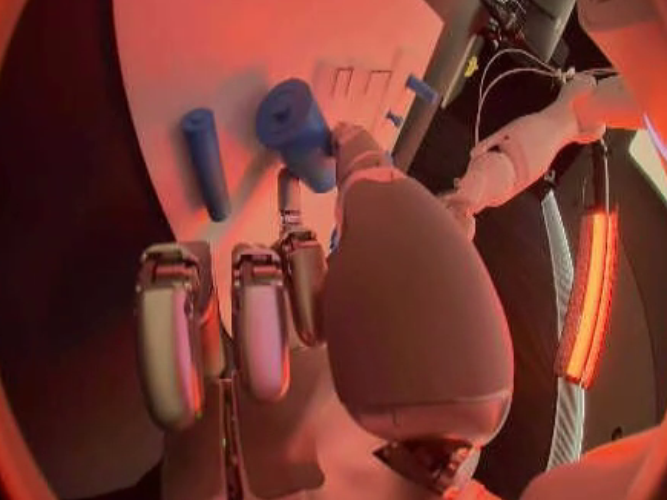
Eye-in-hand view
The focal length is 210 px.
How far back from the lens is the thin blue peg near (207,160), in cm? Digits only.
8
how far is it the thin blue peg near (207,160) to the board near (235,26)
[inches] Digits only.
2
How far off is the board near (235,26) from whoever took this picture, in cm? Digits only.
7
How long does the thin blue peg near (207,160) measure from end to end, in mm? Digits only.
49
